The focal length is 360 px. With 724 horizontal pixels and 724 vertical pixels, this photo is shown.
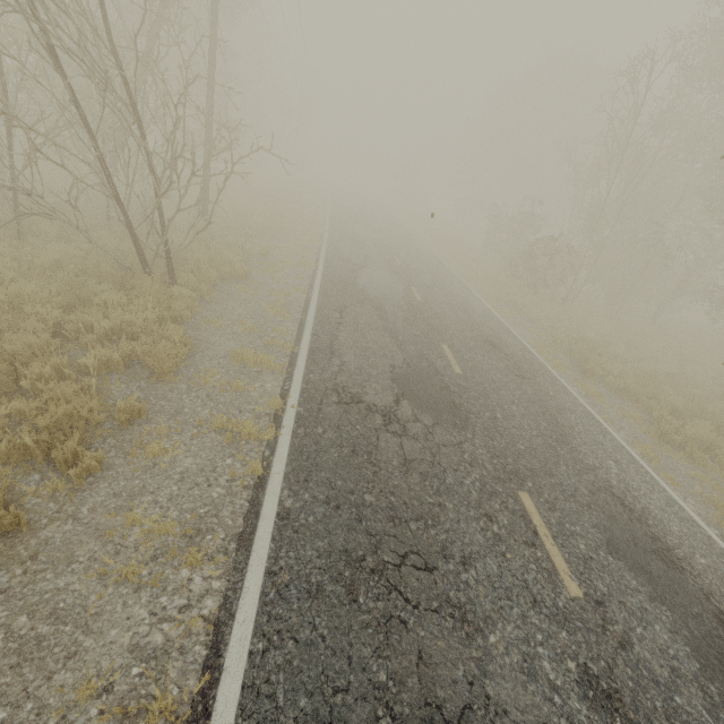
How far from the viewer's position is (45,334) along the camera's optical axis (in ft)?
17.7

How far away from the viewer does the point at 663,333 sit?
20516mm

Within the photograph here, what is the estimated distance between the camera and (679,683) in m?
3.64

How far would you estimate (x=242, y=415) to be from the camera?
5.68 m

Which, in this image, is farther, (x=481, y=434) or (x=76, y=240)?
(x=76, y=240)

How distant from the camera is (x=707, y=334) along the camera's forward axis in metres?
23.3

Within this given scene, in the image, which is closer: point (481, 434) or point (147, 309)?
point (481, 434)

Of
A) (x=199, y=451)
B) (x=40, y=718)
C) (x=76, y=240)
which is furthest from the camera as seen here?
(x=76, y=240)

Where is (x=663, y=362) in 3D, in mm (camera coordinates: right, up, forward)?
(13013, -24, 15625)

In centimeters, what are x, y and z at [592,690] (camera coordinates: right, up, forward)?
(214, -305, 336)

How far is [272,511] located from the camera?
13.8ft

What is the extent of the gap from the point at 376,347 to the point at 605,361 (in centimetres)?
897

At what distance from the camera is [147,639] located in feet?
9.93

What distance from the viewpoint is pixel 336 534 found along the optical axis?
411 centimetres

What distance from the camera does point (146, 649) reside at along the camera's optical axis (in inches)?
117

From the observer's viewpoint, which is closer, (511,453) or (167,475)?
(167,475)

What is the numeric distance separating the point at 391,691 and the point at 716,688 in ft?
11.5

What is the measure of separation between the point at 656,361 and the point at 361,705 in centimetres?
1761

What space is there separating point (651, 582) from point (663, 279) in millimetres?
27551

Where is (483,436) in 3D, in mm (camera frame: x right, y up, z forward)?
(2188, -1333, 6512)

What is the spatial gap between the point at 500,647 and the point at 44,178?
18.7 metres

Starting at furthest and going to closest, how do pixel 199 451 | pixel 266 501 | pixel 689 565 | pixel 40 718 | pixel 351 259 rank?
pixel 351 259, pixel 689 565, pixel 199 451, pixel 266 501, pixel 40 718
